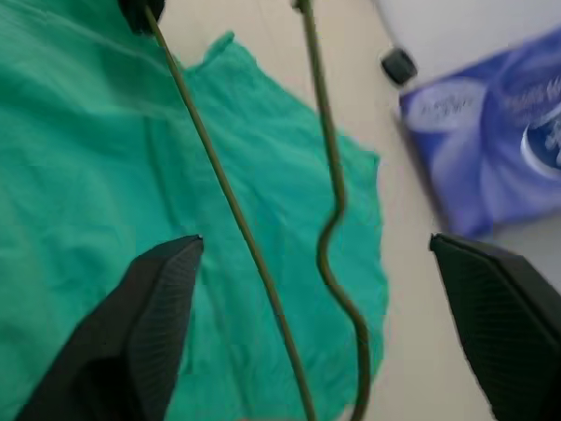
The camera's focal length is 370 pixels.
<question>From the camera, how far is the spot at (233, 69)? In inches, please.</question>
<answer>It's roughly 14.8 in from the lens.</answer>
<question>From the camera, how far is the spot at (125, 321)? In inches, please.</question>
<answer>It's roughly 2.4 in from the lens.</answer>
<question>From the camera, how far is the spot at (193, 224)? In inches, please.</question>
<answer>It's roughly 9.7 in from the lens.</answer>
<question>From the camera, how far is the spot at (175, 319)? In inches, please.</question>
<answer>It's roughly 3.1 in from the lens.</answer>
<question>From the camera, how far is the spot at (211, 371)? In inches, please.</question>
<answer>It's roughly 8.3 in from the lens.</answer>
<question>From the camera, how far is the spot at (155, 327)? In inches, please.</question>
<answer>It's roughly 2.7 in from the lens.</answer>
